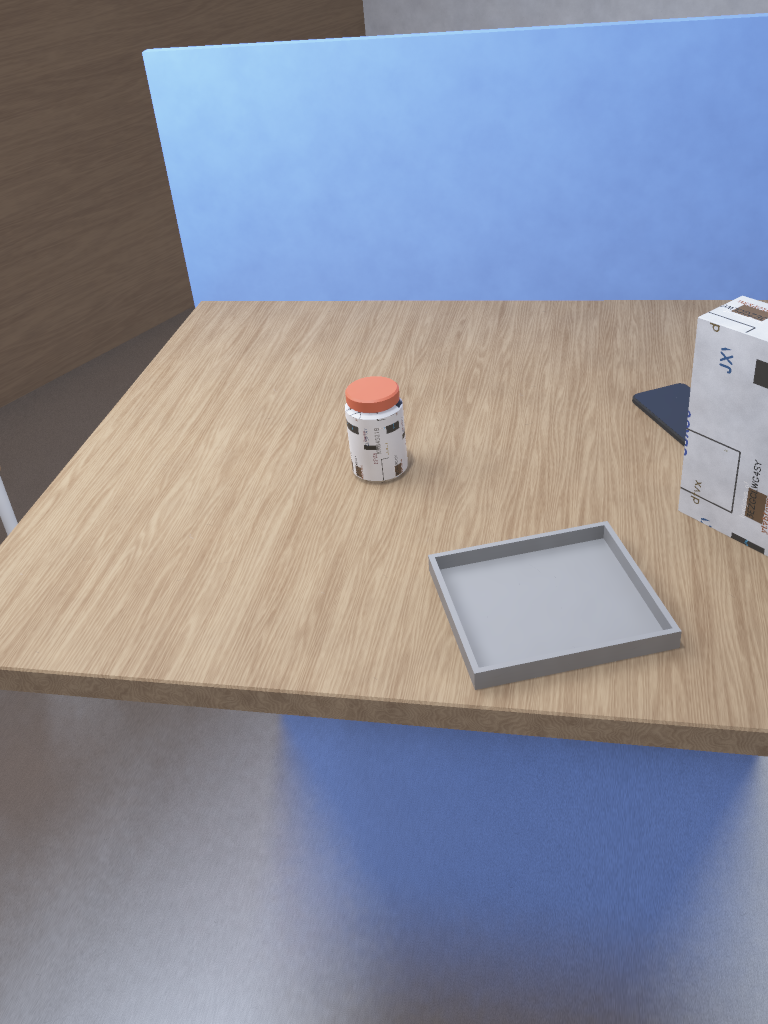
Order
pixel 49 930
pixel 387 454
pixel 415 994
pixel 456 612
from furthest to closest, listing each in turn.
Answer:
pixel 49 930
pixel 415 994
pixel 387 454
pixel 456 612

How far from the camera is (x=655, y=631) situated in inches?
33.16

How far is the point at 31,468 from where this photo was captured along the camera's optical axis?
9.609 feet

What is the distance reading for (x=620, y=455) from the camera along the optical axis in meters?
1.07

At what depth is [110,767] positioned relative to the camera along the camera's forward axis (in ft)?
6.42

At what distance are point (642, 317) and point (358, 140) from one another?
0.45 m

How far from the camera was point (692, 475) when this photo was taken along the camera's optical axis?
3.110 ft

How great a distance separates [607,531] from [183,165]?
33.54 inches

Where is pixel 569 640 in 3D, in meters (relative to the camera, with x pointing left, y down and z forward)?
(-0.157, 0.109, 0.842)

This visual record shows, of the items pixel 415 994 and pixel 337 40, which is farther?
pixel 415 994

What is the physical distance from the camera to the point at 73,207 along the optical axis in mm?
3273

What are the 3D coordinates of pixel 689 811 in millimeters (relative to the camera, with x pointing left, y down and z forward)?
(-540, 529, 1758)

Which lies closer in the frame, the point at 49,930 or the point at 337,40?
the point at 337,40

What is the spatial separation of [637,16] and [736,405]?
3142 mm

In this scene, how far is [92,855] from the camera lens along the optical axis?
1.79 m

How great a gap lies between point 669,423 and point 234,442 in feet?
1.63

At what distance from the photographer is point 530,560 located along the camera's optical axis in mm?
935
